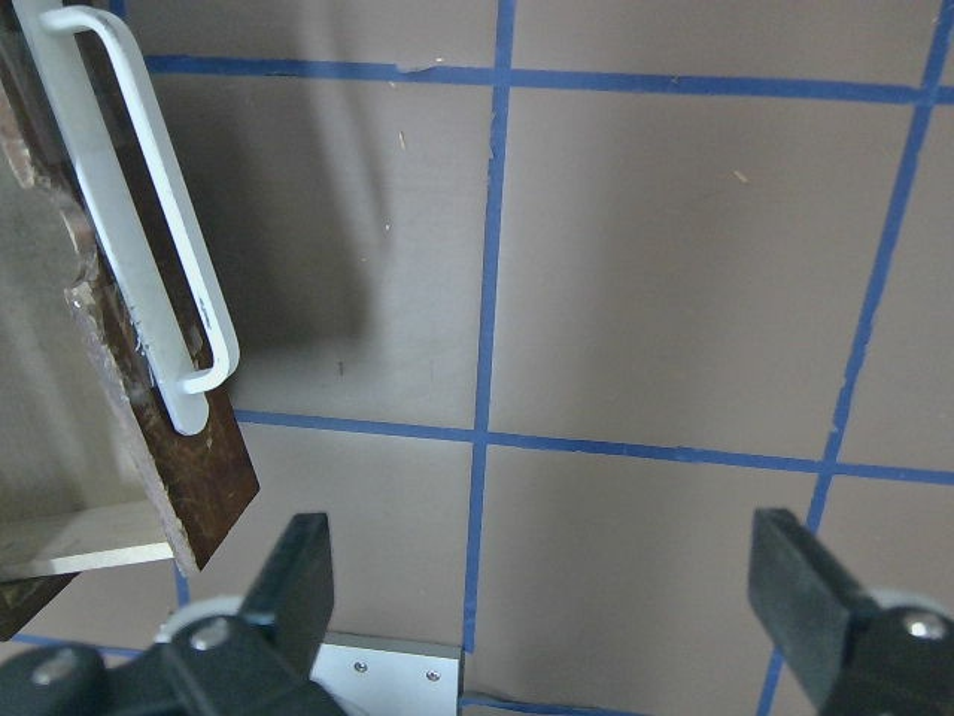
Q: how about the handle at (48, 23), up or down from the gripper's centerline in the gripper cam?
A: up
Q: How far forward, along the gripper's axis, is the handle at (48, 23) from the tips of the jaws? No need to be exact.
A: approx. 14 centimetres
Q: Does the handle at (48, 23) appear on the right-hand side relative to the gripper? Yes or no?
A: no
